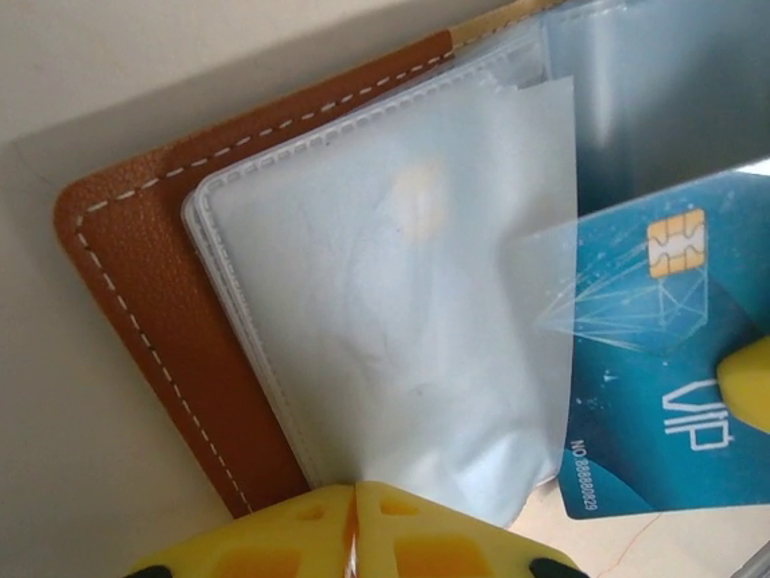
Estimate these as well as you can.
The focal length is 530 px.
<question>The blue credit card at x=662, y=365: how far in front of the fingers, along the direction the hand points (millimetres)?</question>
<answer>Approx. 17 mm.</answer>
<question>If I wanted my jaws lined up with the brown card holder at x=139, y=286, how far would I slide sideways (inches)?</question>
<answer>It's 1.1 in to the left.</answer>
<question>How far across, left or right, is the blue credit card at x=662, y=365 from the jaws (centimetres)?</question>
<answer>6.0 cm to the right, more or less.</answer>
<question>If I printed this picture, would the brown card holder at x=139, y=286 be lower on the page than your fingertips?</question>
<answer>No.</answer>
